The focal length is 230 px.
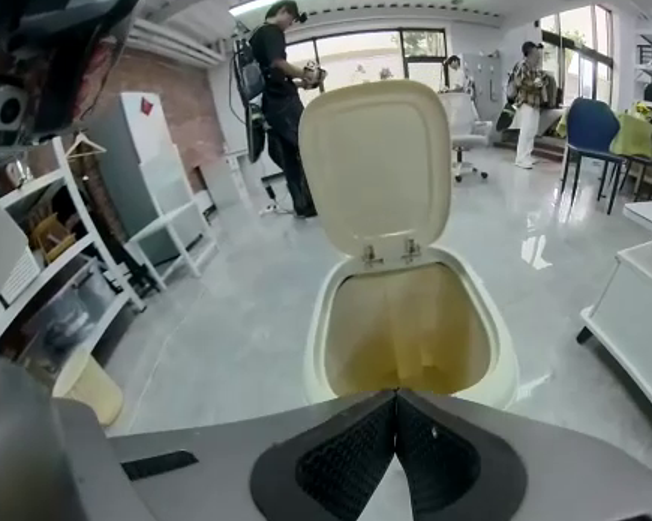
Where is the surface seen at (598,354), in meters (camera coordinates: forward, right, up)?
(0.304, 0.751, -0.261)

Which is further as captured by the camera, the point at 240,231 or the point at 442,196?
the point at 240,231

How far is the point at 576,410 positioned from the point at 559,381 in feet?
0.307

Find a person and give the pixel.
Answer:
(275, 65)

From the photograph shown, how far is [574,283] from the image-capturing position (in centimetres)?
52.9

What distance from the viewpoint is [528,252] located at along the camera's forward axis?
0.773 metres

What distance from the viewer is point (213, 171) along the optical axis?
346.8 centimetres

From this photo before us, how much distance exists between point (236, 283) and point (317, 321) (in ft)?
3.790

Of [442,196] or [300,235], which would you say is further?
[300,235]

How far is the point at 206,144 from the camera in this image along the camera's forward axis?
3.761 m

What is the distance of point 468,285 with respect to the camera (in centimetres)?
23.7

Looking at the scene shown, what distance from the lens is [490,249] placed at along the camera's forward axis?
0.882m

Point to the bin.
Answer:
[406, 336]

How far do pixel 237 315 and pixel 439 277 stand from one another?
0.957 meters

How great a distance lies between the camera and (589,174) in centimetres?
146.2

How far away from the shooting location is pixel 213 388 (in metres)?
0.726

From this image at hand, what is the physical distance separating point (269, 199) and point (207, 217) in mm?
1062

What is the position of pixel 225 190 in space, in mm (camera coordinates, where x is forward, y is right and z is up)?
(3571, -1586, 1075)

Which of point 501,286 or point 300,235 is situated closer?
point 501,286
